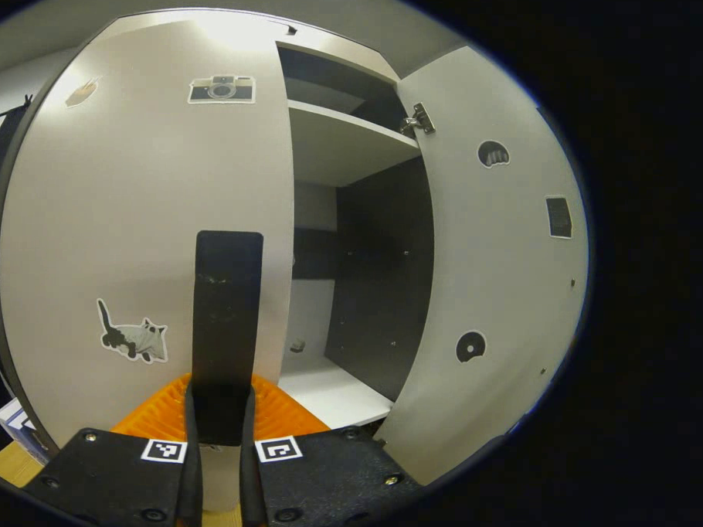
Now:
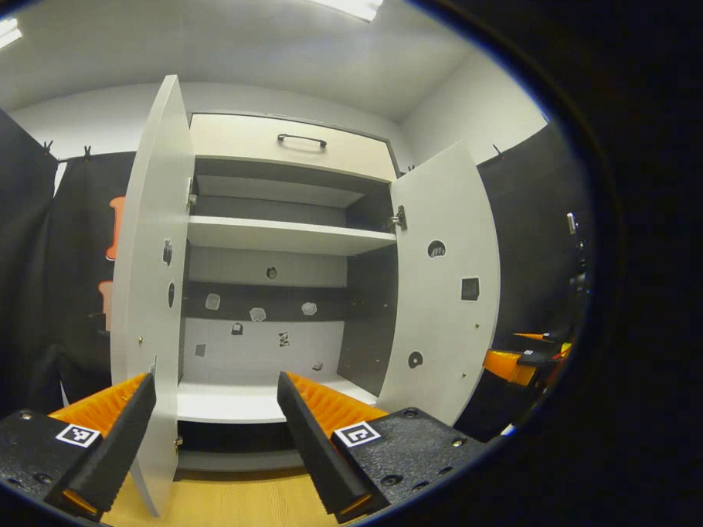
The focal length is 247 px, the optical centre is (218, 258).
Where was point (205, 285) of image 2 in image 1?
hidden
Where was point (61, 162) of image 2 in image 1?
[0, 115]
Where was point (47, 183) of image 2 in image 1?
out of view
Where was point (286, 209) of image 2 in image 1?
hidden
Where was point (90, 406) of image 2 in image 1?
on the gripper
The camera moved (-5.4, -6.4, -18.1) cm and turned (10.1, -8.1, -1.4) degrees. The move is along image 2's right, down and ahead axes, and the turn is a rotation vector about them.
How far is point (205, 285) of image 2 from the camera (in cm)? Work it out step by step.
In image 1: hidden, so can't triangulate
Estimated depth: about 66.7 cm
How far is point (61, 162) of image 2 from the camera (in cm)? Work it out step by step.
In image 1: (0, 115)
Lens distortion: too large to triangulate
Estimated depth: about 99.6 cm
